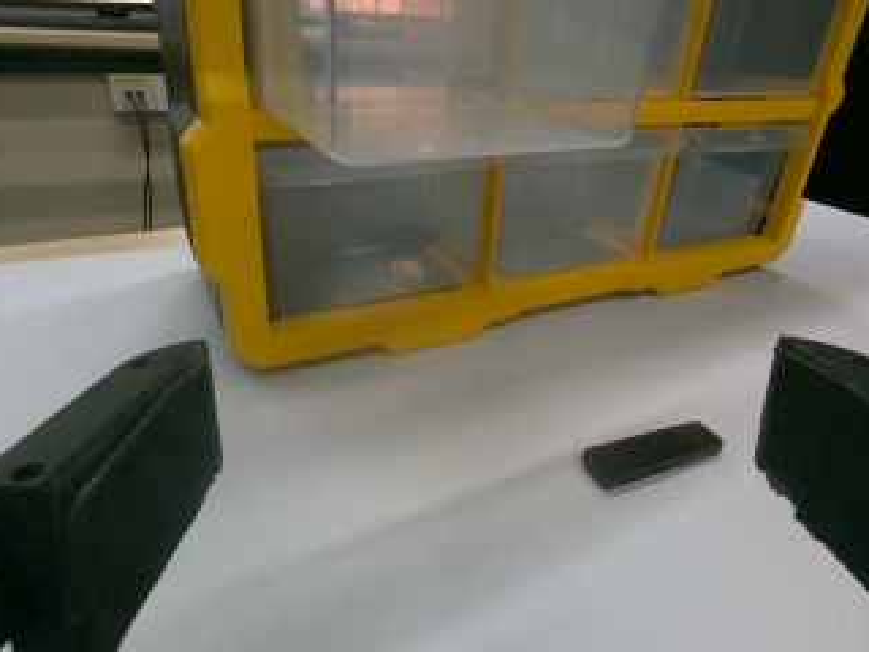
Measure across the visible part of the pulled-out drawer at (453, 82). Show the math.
Actual size ≈ 13.7 cm
Opposite edges: (256, 82), (644, 82)
Apparent size = 644 - 256 = 388 px
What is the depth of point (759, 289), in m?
0.407
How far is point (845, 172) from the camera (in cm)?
93.6
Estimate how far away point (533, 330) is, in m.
0.336
